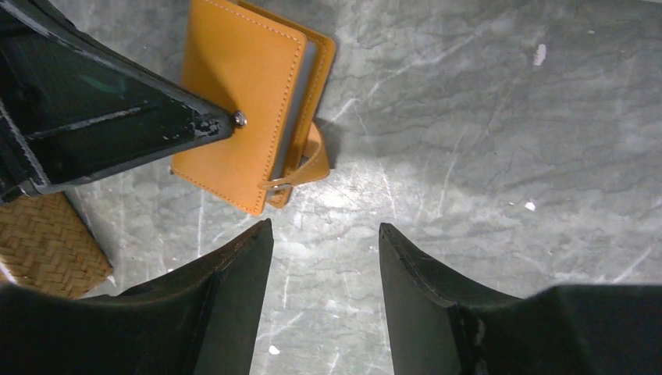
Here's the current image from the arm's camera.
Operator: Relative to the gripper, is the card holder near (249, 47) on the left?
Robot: yes
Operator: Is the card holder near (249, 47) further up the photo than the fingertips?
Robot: yes
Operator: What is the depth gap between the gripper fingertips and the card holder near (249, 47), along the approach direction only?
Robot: 68 millimetres
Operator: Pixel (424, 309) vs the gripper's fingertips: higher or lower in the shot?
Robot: lower
